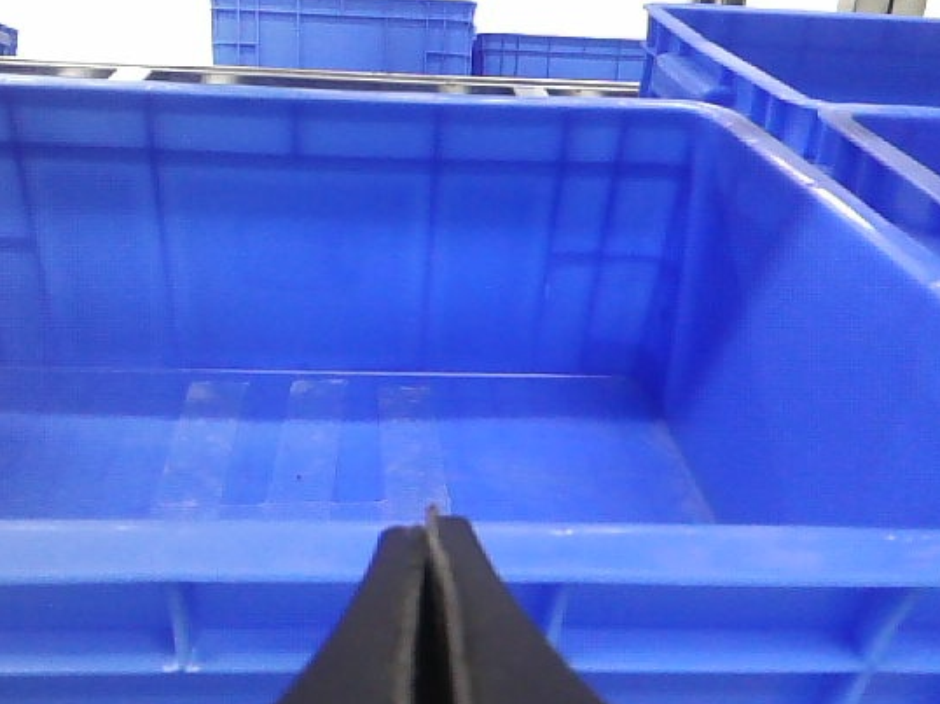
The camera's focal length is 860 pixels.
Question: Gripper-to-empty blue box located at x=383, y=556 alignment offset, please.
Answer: Left by 0.6 centimeters and up by 1.3 centimeters.

